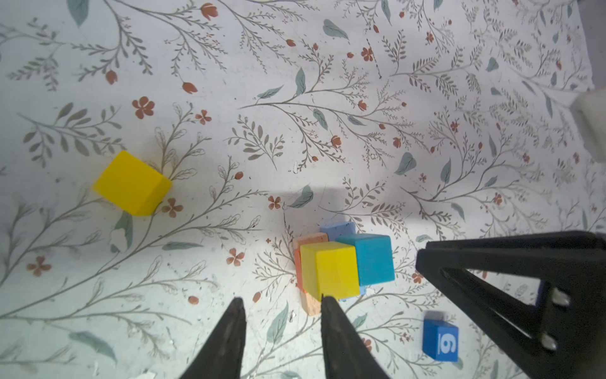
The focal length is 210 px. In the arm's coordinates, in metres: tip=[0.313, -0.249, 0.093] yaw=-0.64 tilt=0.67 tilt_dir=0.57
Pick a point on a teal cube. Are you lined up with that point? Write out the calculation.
Teal cube: at (373, 245)
Spot straight below the gripper: (254, 268)
Error right in the image ≈ 0.073 m
Error up in the image ≈ 0.021 m
Image right, in the arm's axes = (cos(yaw), sin(yaw)) = (cos(-0.64), sin(-0.64)) = (0.802, -0.597)
Image up, in the arm's axes = (-sin(yaw), cos(yaw)) = (0.597, 0.802)
Move = error right × image right + error up × image up = 0.073 × (0.802, -0.597) + 0.021 × (0.597, 0.802) = (0.071, -0.027) m
New position = tip + move = (0.313, -0.249) + (0.071, -0.027) = (0.384, -0.276) m
Length of the move = √(0.071² + (-0.027)²) = 0.076 m
Lined up (within 0.02 m)? 0.076 ≥ 0.02, so no
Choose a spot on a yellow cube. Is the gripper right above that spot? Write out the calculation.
Yellow cube: at (131, 184)
Spot straight below the gripper: (254, 268)
Error right in the image ≈ -0.084 m
Error up in the image ≈ 0.058 m
Image right, in the arm's axes = (cos(yaw), sin(yaw)) = (cos(-0.64), sin(-0.64)) = (0.802, -0.597)
Image up, in the arm's axes = (-sin(yaw), cos(yaw)) = (0.597, 0.802)
Move = error right × image right + error up × image up = -0.084 × (0.802, -0.597) + 0.058 × (0.597, 0.802) = (-0.033, 0.097) m
New position = tip + move = (0.313, -0.249) + (-0.033, 0.097) = (0.280, -0.152) m
Length of the move = √((-0.033)² + 0.097²) = 0.102 m
Lined up (within 0.02 m)? 0.102 ≥ 0.02, so no
